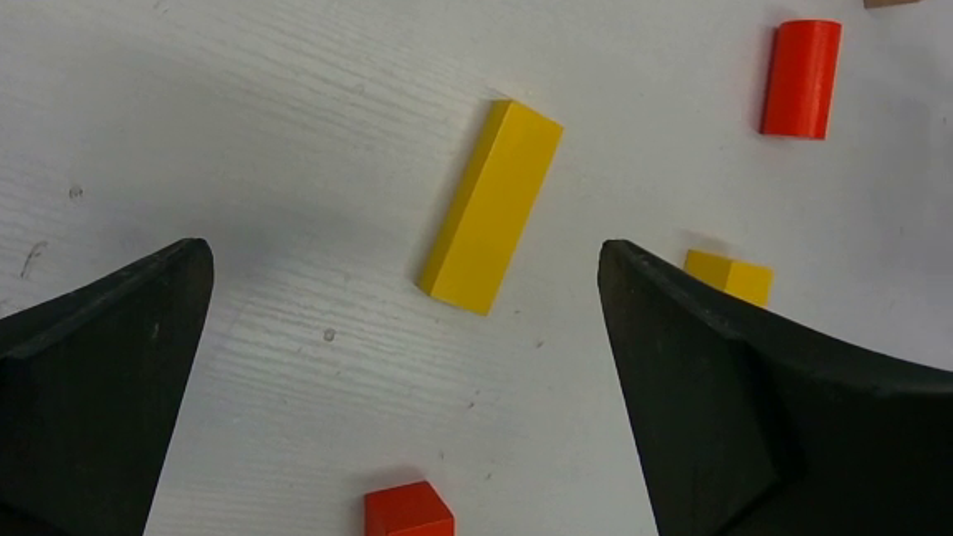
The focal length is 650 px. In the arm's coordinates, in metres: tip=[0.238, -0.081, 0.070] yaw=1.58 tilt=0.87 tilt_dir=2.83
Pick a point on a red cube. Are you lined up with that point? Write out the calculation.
Red cube: at (407, 523)
Spot straight below the gripper: (327, 244)
Gap right in the image ≈ 0.025 m
Gap up in the image ≈ -0.095 m
Image right, in the arm's axes = (cos(yaw), sin(yaw)) = (cos(1.58), sin(1.58)) = (-0.009, 1.000)
Image up, in the arm's axes = (-sin(yaw), cos(yaw)) = (-1.000, -0.009)
Move = gap right · image right + gap up · image up = 0.025 · (-0.009, 1.000) + (-0.095) · (-1.000, -0.009) = (0.095, 0.026) m
Goal = tip + move = (0.238, -0.081) + (0.095, 0.026) = (0.333, -0.055) m
Length of the move = √(0.095² + 0.026²) = 0.098 m
Lined up (within 0.02 m)? 0.098 ≥ 0.02, so no
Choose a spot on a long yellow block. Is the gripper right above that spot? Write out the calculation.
Long yellow block: at (493, 205)
Spot straight below the gripper: (327, 244)
Gap right in the image ≈ 0.057 m
Gap up in the image ≈ 0.013 m
Image right, in the arm's axes = (cos(yaw), sin(yaw)) = (cos(1.58), sin(1.58)) = (-0.009, 1.000)
Image up, in the arm's axes = (-sin(yaw), cos(yaw)) = (-1.000, -0.009)
Move = gap right · image right + gap up · image up = 0.057 · (-0.009, 1.000) + 0.013 · (-1.000, -0.009) = (-0.014, 0.057) m
Goal = tip + move = (0.238, -0.081) + (-0.014, 0.057) = (0.224, -0.024) m
Length of the move = √((-0.014)² + 0.057²) = 0.059 m
Lined up (within 0.02 m)? 0.059 ≥ 0.02, so no
